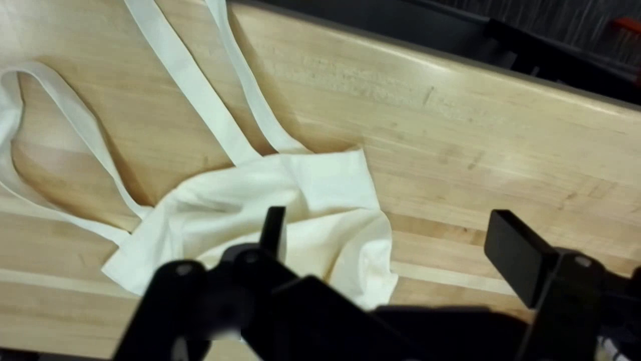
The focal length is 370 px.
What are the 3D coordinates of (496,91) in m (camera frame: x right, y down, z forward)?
(0.172, -0.088, 0.361)

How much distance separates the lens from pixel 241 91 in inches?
13.85

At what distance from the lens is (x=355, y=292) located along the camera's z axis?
0.409 m

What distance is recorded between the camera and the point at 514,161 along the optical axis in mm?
408

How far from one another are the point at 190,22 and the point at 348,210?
0.246m

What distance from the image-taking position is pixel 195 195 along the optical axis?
0.409m

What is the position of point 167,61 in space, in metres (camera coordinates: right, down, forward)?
(-0.137, -0.106, 0.326)

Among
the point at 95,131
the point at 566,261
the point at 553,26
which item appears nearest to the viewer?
the point at 566,261

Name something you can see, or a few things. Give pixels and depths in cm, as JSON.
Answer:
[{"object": "cloth bag", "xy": [245, 216], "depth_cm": 39.9}, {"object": "desk", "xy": [475, 140], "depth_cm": 39.1}]

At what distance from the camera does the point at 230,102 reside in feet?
1.171

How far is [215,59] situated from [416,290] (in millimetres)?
399

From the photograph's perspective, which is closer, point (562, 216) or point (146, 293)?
point (146, 293)

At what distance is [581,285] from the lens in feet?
0.318

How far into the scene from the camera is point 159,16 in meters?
0.309

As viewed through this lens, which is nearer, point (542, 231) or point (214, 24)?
point (214, 24)

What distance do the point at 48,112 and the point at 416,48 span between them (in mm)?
361

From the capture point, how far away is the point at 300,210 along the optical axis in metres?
0.415

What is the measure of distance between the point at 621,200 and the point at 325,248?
36.2 cm
